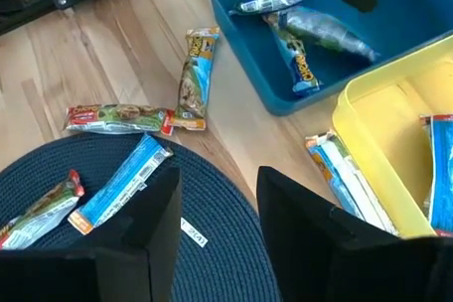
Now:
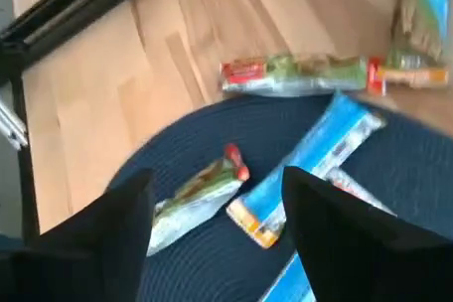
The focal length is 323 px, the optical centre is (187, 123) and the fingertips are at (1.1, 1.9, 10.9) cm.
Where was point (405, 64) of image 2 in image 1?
[184, 115]
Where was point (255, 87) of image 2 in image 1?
[92, 127]
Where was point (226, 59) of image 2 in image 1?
[72, 104]
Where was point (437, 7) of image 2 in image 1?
[202, 82]
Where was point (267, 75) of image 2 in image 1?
[100, 119]
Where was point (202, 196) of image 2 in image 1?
[48, 210]
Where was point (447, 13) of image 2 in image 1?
[208, 85]
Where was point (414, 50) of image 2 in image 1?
[189, 107]
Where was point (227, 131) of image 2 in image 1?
[70, 160]
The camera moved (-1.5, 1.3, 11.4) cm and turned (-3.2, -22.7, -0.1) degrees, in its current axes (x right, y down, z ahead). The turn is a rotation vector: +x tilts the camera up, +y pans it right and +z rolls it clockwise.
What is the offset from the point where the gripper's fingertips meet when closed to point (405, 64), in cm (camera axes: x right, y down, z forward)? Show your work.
Match in image 1: (184, 115)
Lens distortion: small
Without the rotation = (184, 115) rotated by (3.2, 22.7, 0.1) degrees = (319, 95)
Disparity in x = 319 − 405 = -86 px
Pixels from centre = 319 − 187 = 132 px
Depth = (focal length × move right − pixels from centre × move ahead) ÷ disparity = (323 × (-1.5) − 132 × 11.4) ÷ (-86) = (-484.5 − 1504.8) ÷ (-86) = -1989.3 ÷ (-86) = 23.1 cm
Right of the camera ≈ 15.8 cm
Down from the camera ≈ -4.3 cm
Offset = (right, down, depth) − fingertips = (15.8, -4.3, 23.1) − (1.1, 1.9, 10.9) = (14.7, -6.2, 12.2) cm
Between the fingers? no
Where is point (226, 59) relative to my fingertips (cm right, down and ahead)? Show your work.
Match in image 1: (72, 104)
Lens distortion: small
Without the rotation = (72, 104) rotated by (3.2, 22.7, 0.1) degrees = (204, 87)
Disparity in y = 87 − 59 = 28 px
Pixels from centre = 87 − 123 = -36 px
Depth = (focal length × move down − pixels from centre × move ahead) ÷ disparity = (323 × 1.3 − (-36) × 11.4) ÷ 28 = (419.9 − (-410.4)) ÷ 28 = 830.3 ÷ 28 = 29.7 cm
Right of the camera = (x − centre x) × depth ÷ focal length = (226 − 187) × 29.7 ÷ 323 = 3.6 cm
Down from the camera = (y − centre y) × depth ÷ focal length = (59 − 123) × 29.7 ÷ 323 = -5.9 cm
Offset = (right, down, depth) − fingertips = (3.6, -5.9, 29.7) − (1.1, 1.9, 10.9) = (2.5, -7.8, 18.8) cm
Between the fingers? no
